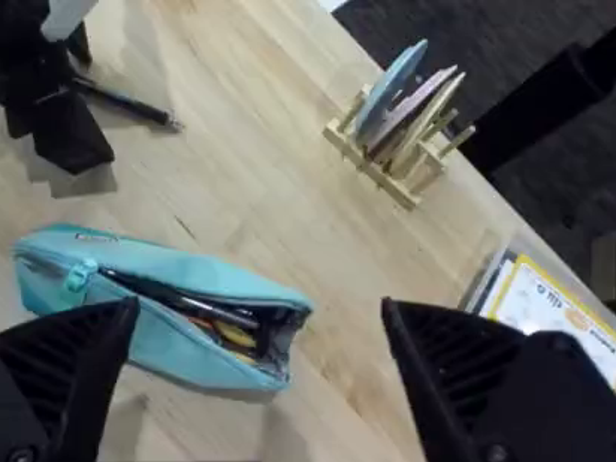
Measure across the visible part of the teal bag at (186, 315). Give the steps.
True span ≈ 22.3 cm
Edge pixels: (15, 260), (288, 349)
Apparent span = sqrt((288 - 15)^2 + (349 - 260)^2) = 287 px
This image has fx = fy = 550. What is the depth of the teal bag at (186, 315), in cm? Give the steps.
Depth = focal length * true span / apparent span = 550 * 22.3 / 287 = 42.7 cm
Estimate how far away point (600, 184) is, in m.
2.018
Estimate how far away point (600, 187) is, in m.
2.012
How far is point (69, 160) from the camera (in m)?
0.420
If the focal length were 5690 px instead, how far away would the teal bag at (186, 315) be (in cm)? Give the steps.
Depth = focal length * true span / apparent span = 5690 * 22.3 / 287 = 442.1 cm
